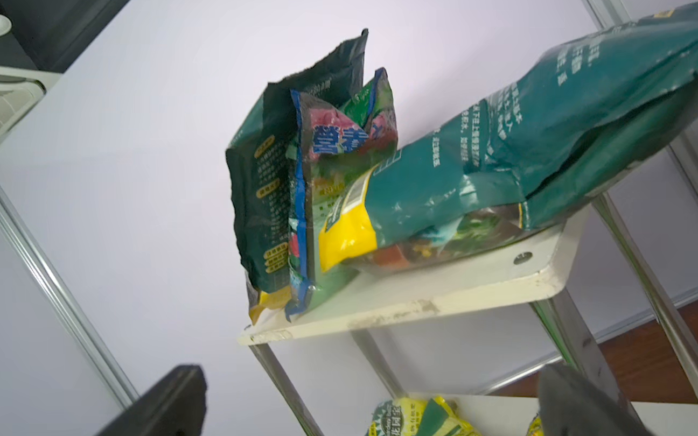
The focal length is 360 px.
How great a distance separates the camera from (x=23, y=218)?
33.04 inches

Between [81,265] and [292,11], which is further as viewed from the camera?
[81,265]

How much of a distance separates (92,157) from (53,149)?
0.104 meters

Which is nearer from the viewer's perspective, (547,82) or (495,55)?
(547,82)

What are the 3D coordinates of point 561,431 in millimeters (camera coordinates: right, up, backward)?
(44, -41, -80)

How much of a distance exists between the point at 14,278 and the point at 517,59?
113.1 cm

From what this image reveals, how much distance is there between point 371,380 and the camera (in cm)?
72.3

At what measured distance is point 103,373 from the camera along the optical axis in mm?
885

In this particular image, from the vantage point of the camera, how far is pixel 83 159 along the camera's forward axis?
761mm

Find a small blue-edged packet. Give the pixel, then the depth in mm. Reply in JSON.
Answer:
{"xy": [343, 146], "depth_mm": 350}

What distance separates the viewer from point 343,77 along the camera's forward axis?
36.1 cm

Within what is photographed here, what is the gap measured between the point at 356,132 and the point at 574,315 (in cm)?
22.4

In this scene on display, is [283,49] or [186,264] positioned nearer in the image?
[283,49]

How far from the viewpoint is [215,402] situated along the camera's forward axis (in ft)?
2.717

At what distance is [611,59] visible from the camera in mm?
148

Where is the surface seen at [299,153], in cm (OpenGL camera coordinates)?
(-4.4, 5.6, -32.6)

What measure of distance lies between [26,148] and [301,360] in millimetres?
746

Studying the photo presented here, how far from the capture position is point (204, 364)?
0.810m
